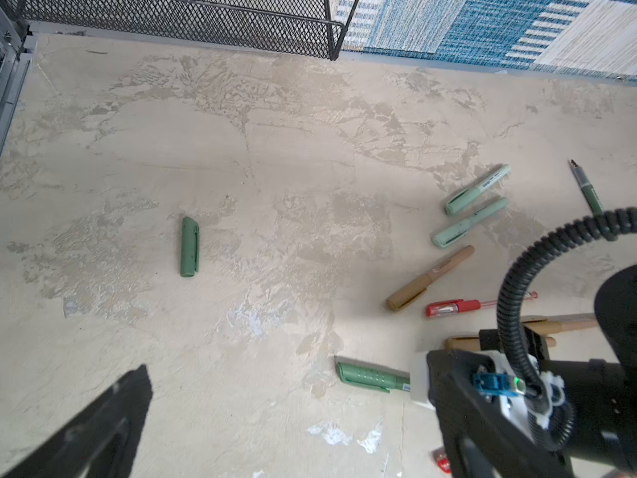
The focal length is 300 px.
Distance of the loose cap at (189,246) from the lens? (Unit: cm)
29.0cm
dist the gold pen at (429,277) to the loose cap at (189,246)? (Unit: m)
0.262m
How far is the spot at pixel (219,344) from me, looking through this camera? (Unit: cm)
28.2cm
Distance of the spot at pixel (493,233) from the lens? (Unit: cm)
41.2cm
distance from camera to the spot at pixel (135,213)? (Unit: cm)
29.7cm
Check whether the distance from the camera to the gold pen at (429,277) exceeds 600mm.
Nope
